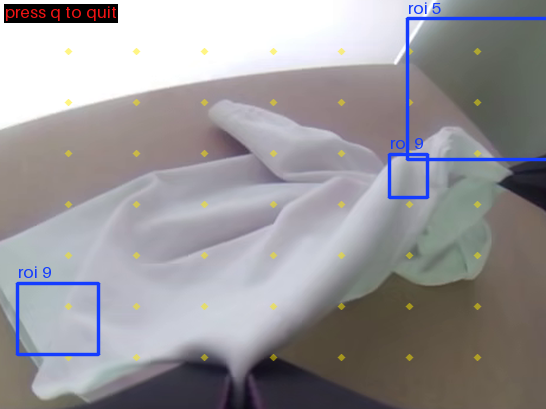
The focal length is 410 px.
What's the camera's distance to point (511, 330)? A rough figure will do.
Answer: 48 centimetres
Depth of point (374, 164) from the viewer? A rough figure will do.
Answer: 51 centimetres
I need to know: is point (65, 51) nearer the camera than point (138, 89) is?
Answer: yes
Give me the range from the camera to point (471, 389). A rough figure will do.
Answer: 40 centimetres
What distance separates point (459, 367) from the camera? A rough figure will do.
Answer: 41 centimetres
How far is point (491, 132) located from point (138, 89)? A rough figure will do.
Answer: 178 centimetres
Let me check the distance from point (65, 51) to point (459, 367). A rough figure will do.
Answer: 75 centimetres
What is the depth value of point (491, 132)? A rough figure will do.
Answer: 188 centimetres
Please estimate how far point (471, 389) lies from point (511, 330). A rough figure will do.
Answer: 14 centimetres
